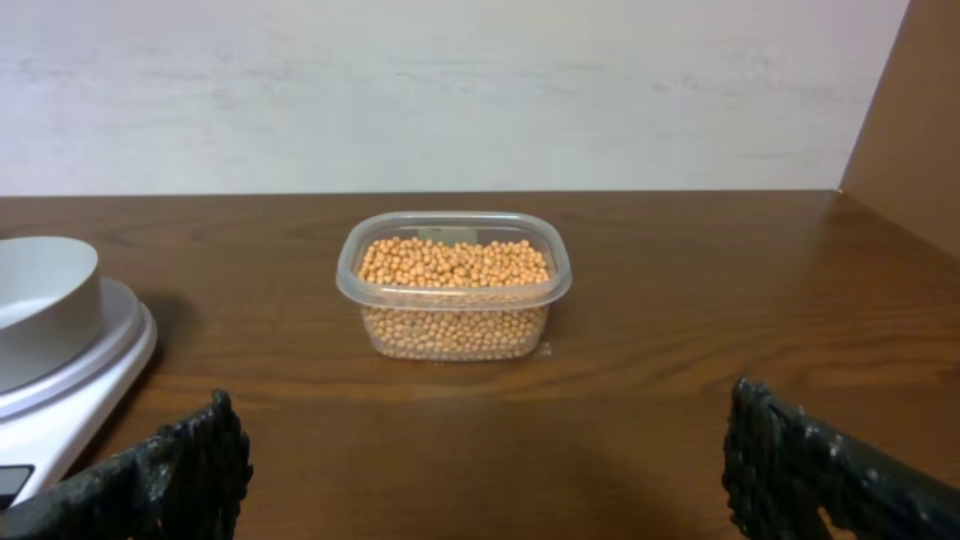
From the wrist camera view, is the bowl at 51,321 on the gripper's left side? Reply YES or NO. YES
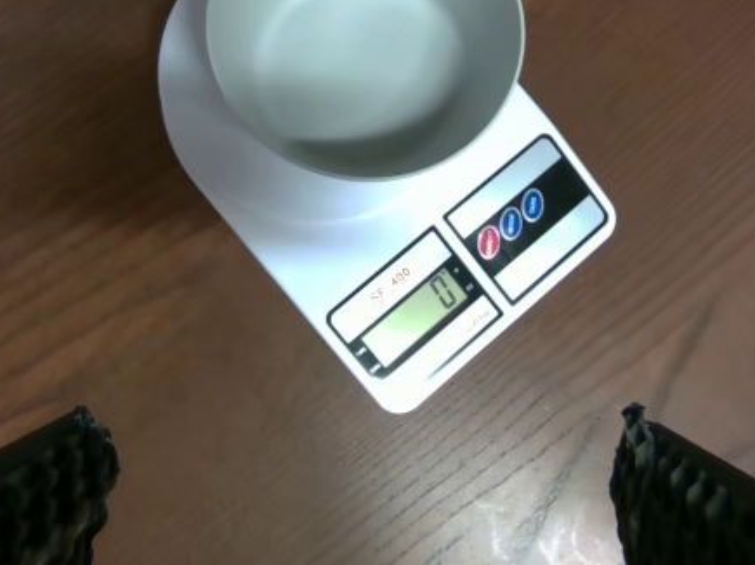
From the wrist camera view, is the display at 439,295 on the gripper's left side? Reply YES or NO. NO
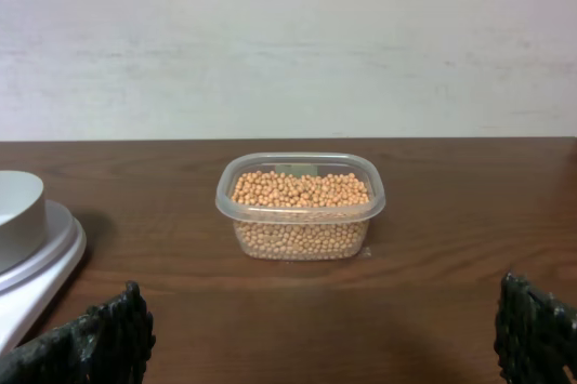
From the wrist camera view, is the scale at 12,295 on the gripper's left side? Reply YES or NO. YES
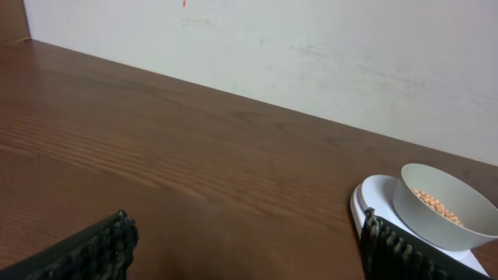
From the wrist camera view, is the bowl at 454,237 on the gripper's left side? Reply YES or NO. NO
